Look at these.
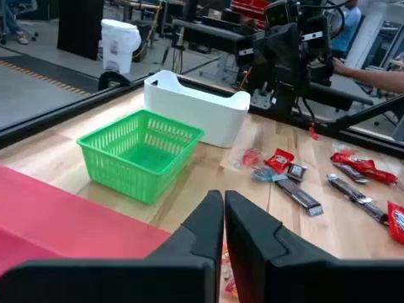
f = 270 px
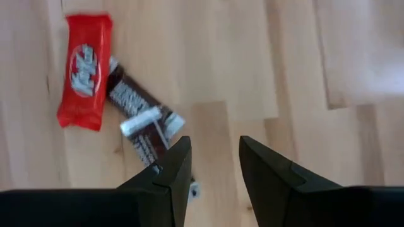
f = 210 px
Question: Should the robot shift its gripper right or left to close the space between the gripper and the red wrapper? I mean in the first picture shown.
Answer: Right

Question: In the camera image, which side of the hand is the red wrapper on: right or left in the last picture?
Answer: Left

